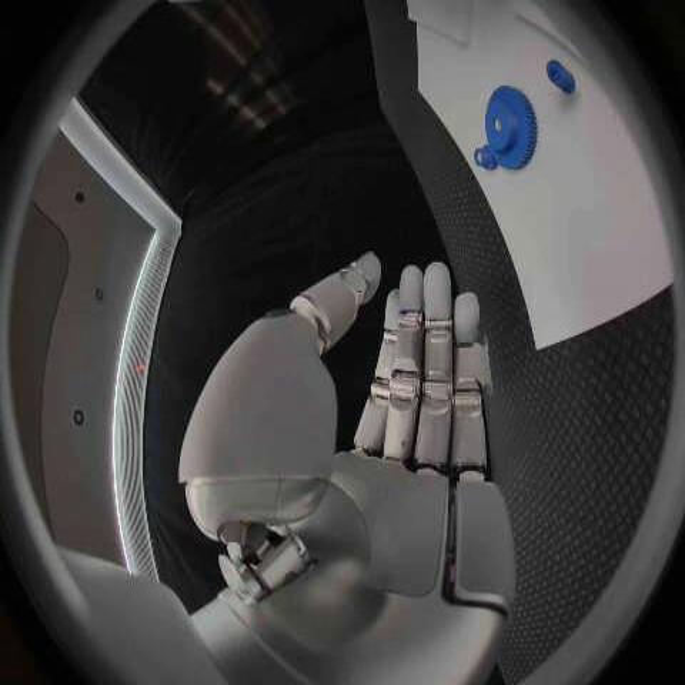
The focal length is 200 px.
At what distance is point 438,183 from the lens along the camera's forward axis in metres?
0.290

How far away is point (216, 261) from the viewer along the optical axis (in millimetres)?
1054

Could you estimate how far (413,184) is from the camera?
0.774 m

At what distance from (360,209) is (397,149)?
41.2cm

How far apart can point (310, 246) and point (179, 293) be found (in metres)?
1.124

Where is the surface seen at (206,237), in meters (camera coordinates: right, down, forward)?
(-1.035, -0.632, 1.149)

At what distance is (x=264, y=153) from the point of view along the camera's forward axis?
1040 millimetres

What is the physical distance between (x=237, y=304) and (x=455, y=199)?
3.299 feet

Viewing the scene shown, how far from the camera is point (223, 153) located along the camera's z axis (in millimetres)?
975

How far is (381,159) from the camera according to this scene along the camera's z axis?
0.861 metres

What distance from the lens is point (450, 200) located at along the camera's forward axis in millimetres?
268

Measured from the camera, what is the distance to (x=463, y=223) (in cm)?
24.9

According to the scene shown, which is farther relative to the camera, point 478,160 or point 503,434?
point 503,434

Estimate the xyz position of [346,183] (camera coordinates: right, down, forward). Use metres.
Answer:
(0.000, -0.666, 0.884)

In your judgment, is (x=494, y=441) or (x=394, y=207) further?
(x=394, y=207)

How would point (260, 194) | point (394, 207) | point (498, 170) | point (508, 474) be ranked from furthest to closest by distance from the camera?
point (260, 194), point (394, 207), point (508, 474), point (498, 170)

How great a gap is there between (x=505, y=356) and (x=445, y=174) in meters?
0.247
